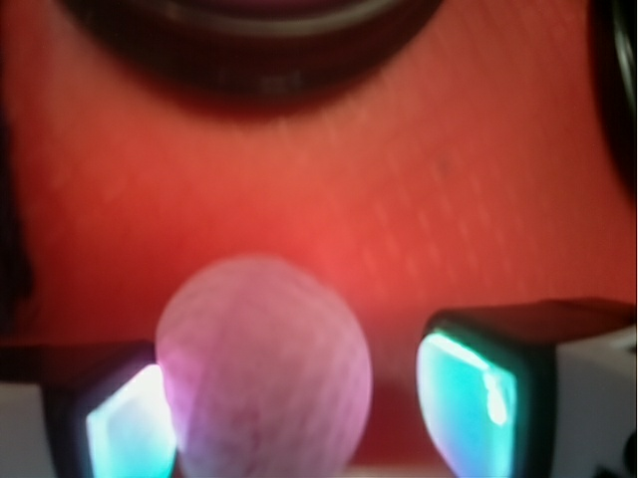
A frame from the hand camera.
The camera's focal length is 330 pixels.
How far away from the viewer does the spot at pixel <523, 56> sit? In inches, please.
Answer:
Around 3.3 inches.
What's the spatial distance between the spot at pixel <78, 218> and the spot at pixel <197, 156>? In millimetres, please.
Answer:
Just about 27 millimetres.
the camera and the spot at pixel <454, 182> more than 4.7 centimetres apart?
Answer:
Yes.
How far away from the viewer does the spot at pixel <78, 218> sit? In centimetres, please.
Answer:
That's 6.5 centimetres.
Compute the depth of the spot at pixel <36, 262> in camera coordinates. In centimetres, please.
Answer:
I'd estimate 6.4 centimetres.
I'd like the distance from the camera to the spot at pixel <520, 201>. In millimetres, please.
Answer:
Depth: 89 millimetres.
